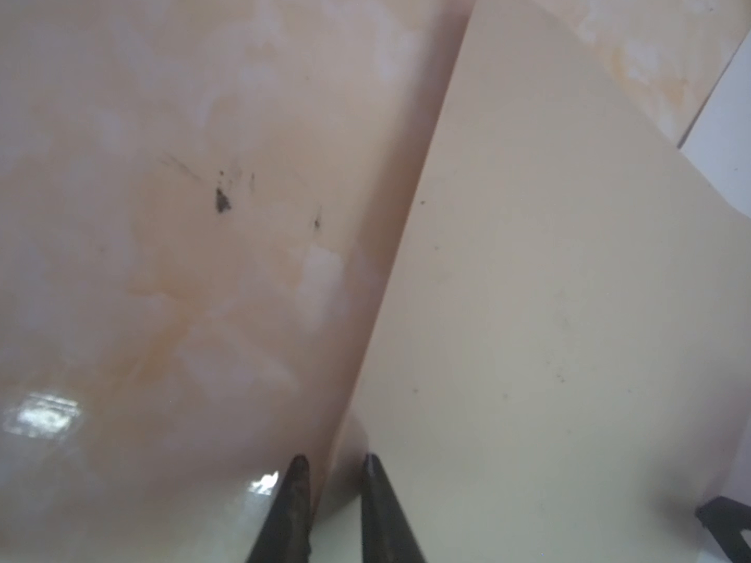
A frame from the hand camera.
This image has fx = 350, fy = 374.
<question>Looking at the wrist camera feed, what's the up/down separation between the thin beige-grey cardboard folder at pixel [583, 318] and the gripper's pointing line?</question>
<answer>Up by 1.8 cm.</answer>
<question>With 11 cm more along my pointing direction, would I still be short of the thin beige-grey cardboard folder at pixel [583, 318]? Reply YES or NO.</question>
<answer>NO.</answer>
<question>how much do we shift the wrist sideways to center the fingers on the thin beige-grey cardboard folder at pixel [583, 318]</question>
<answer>Right by 9.1 cm.</answer>
